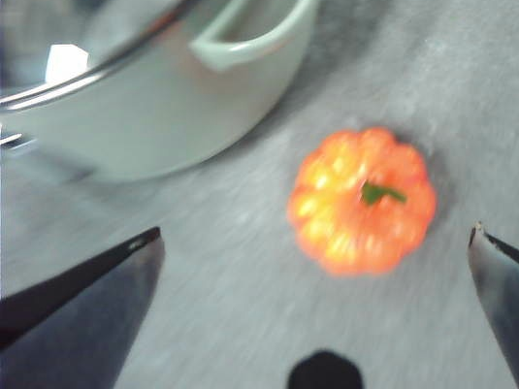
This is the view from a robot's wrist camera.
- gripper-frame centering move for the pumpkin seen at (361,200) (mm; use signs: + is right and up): 23, -34
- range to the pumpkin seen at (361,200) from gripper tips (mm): 101
